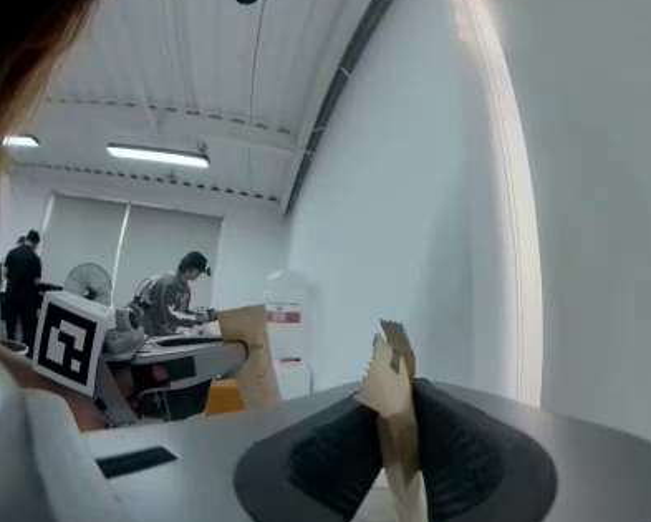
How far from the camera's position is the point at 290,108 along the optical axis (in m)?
2.26

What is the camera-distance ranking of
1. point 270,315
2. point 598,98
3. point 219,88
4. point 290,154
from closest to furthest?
1. point 598,98
2. point 270,315
3. point 219,88
4. point 290,154

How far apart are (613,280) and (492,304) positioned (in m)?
0.20

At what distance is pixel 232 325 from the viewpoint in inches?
10.48

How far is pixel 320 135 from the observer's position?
2.35 meters

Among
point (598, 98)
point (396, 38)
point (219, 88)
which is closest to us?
point (598, 98)

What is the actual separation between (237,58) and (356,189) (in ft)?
5.86

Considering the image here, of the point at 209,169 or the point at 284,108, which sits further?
the point at 209,169

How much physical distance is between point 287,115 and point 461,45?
2253 mm

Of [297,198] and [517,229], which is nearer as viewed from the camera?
[517,229]

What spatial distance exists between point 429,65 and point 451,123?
28.3 centimetres

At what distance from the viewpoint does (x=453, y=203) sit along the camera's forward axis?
0.40 metres

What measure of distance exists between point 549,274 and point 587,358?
159mm

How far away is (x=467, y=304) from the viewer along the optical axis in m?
0.34

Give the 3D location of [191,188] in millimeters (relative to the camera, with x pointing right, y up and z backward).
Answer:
(-2360, 1217, -4262)

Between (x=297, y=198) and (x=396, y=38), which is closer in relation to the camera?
(x=396, y=38)

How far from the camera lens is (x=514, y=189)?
0.37 meters

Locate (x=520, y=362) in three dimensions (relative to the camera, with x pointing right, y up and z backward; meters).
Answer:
(0.308, -0.173, -0.311)

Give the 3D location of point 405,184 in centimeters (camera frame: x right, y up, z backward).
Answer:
(19.5, 19.6, -59.6)

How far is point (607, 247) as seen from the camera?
0.723 ft

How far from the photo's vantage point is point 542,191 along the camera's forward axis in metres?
0.34

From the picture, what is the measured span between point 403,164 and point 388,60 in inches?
25.69

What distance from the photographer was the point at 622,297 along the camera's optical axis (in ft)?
0.63
